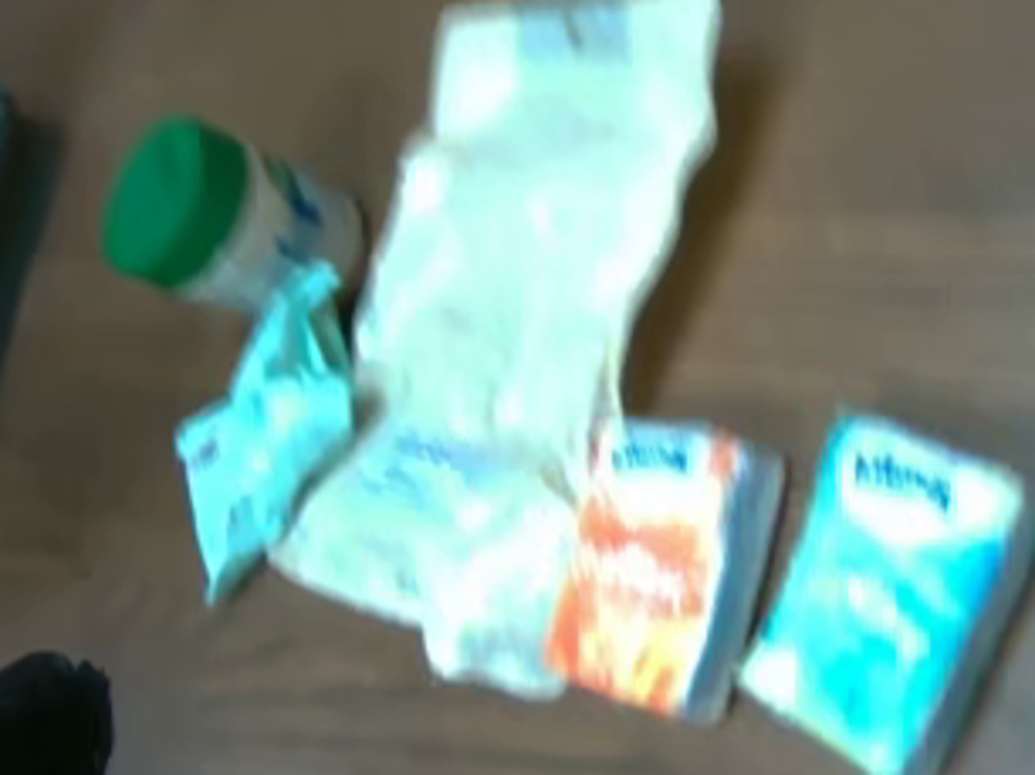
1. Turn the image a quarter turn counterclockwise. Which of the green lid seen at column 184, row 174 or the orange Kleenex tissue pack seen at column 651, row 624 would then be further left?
the green lid
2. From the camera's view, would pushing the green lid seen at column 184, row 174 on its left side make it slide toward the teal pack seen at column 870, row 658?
yes
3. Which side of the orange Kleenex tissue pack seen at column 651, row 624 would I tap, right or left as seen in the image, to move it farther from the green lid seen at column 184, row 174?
left
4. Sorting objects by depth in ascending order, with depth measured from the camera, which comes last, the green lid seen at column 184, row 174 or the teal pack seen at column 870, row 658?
the green lid
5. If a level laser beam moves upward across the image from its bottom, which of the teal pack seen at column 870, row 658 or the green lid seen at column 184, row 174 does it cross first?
the teal pack
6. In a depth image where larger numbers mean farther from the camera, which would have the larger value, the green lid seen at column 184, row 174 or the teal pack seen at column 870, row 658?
the green lid
